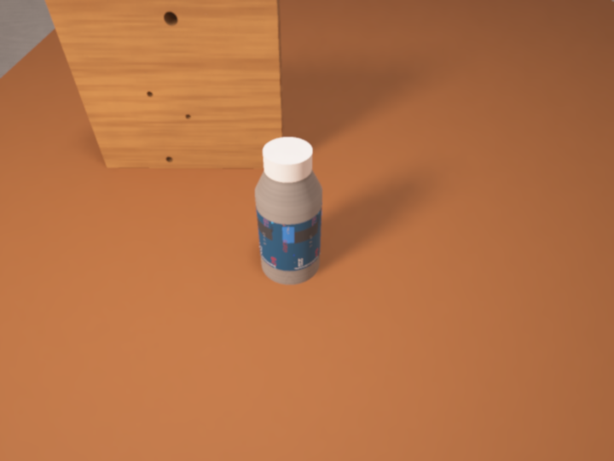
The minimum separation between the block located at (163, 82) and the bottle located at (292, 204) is 0.10 meters.
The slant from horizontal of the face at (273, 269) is 89 degrees.
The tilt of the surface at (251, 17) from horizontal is 90 degrees.
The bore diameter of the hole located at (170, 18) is 0.01 meters.
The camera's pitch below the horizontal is 43 degrees.
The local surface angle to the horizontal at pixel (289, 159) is 0 degrees.
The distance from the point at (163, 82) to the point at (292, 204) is 0.18 meters.
